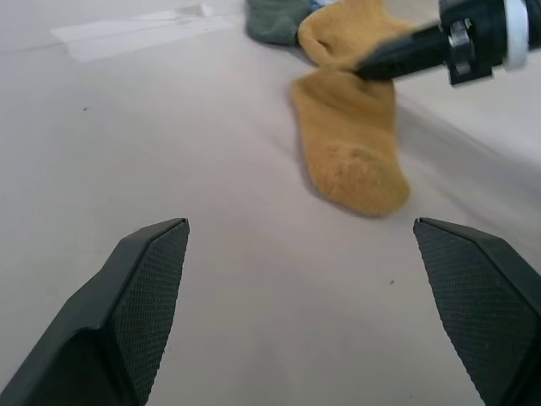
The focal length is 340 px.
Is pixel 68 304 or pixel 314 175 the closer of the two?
pixel 68 304

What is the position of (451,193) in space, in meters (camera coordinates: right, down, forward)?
(0.126, -0.007, 0.234)

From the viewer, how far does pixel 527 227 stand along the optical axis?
8.95 inches

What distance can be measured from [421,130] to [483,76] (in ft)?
0.199

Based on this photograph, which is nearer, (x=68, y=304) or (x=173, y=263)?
(x=68, y=304)

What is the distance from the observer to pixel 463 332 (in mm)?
79

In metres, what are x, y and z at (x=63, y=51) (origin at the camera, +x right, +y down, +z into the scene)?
(-0.163, -0.119, 0.263)

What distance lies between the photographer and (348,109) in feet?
0.858

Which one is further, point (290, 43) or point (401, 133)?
point (290, 43)

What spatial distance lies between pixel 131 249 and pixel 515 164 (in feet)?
1.026

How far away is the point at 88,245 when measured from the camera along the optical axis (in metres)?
0.156

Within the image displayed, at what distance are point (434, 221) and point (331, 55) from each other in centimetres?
27.5

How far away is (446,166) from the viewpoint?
25.5 cm

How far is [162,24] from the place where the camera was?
12.91 inches

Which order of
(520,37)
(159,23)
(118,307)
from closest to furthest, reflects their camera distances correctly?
(118,307), (520,37), (159,23)

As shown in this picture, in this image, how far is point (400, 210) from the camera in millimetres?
212

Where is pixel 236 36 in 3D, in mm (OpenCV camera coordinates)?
(-34, -168, 341)

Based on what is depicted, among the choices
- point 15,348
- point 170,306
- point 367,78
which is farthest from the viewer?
point 367,78

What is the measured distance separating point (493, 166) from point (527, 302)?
251 mm

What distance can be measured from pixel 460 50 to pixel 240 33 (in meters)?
0.213

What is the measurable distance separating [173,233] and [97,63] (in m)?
0.234

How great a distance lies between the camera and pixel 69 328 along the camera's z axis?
0.056 meters

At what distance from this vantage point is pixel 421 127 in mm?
286
